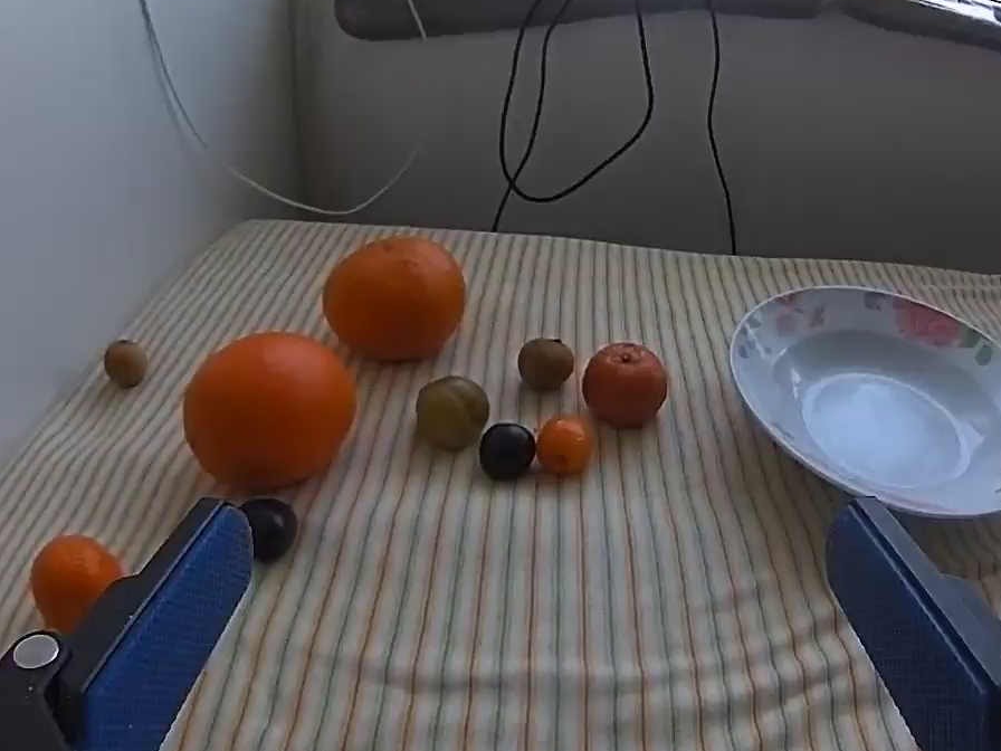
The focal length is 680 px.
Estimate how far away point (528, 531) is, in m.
0.259
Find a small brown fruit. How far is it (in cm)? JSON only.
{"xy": [125, 362], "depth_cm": 31.7}
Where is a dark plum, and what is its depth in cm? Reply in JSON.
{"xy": [507, 449], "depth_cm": 28.5}
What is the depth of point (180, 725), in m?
0.170
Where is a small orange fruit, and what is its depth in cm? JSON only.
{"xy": [563, 444], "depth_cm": 28.5}
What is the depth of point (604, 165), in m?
0.592
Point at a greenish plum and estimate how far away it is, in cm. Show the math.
Location: (451, 412)
Opposite edges: (452, 376), (452, 453)
Apparent span = 453 − 376 = 77 px
Actual span ≈ 3.5 cm
Distance = focal length × actual span ÷ apparent span = 680 × 3.5 ÷ 77 = 30.9 cm
